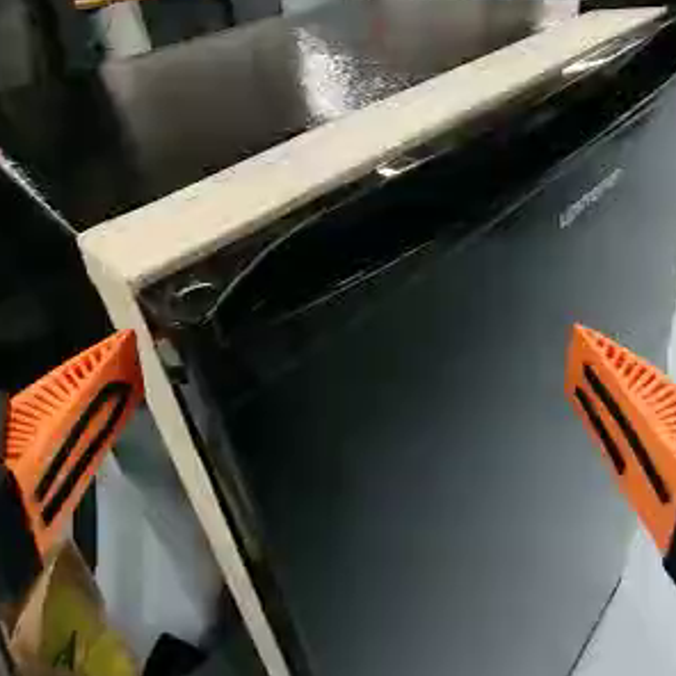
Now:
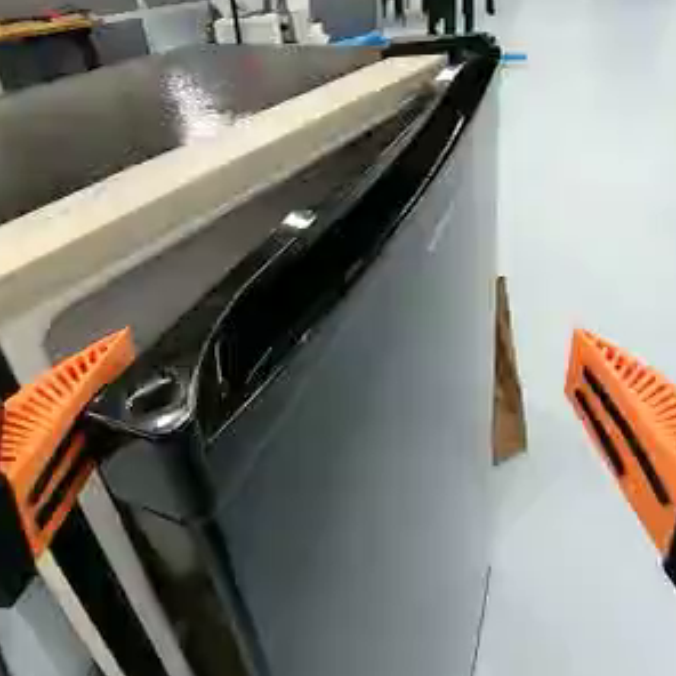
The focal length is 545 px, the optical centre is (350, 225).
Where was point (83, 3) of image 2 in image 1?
out of view
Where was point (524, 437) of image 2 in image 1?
hidden
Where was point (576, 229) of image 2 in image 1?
out of view
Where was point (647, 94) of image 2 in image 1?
out of view
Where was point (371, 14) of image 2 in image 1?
out of view
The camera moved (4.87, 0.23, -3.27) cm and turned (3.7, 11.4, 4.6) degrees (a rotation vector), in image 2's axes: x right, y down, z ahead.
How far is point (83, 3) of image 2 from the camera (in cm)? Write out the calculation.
Same point in image 1: out of view, so can't triangulate
Depth ≈ 288.6 cm
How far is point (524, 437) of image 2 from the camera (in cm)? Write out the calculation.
Same point in image 1: hidden, so can't triangulate
Depth ≈ 103.1 cm
